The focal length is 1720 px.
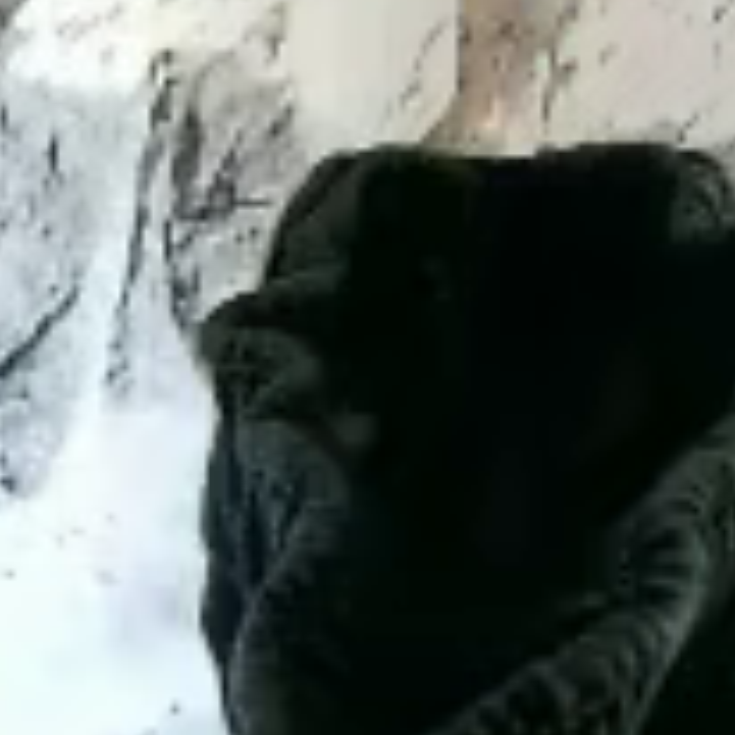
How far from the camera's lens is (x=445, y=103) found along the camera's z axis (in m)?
0.43

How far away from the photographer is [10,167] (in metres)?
0.35

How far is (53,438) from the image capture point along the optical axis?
352 millimetres

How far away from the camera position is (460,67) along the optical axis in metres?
0.43

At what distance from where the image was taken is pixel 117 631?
1.164ft

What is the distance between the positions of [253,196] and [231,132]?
0.01 meters

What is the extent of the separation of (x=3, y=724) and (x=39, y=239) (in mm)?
98

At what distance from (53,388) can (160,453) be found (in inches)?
1.10

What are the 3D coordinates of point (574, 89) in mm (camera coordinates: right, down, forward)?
(54, -73, 460)

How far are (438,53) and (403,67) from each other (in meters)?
0.01

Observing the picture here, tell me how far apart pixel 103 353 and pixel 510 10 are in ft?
0.50

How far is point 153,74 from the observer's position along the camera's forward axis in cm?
37.7

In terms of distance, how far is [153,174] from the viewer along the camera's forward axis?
0.37 metres

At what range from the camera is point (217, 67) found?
38.7 centimetres

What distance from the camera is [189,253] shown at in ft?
1.24

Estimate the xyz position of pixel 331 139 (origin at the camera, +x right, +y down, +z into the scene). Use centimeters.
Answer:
(-0.8, -5.3, 40.6)

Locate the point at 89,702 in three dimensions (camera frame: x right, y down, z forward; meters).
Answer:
(-0.057, 0.069, 0.348)
